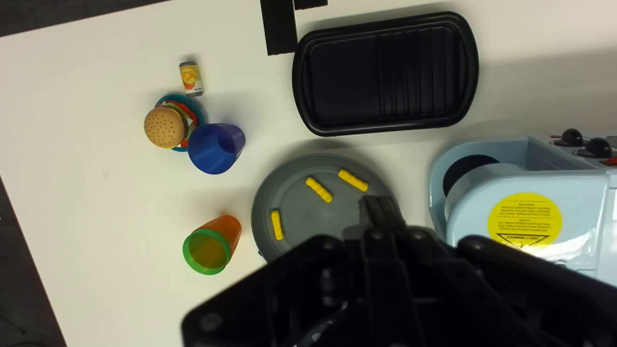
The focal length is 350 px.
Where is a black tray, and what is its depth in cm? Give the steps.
Pixel: (386, 77)
Edges: (292, 88), (479, 65)
Size in the image = √((479 - 292)² + (88 - 65)²) = 188 px
Physical size ≈ 26.5 cm
Depth = focal length · physical size / size in the image = 350 · 26.5 / 188 = 49.3 cm
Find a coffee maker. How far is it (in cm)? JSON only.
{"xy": [579, 207], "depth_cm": 33.5}
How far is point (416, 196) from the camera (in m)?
0.574
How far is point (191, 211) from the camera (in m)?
0.671
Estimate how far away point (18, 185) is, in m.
0.733
